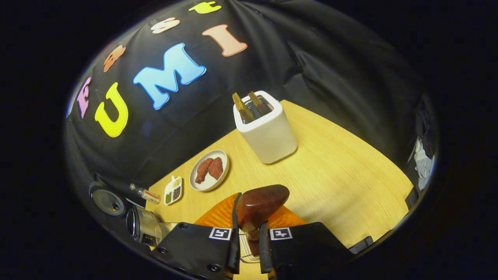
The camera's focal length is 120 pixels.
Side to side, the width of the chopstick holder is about 11.8 cm.
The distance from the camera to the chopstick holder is 29.2 cm.
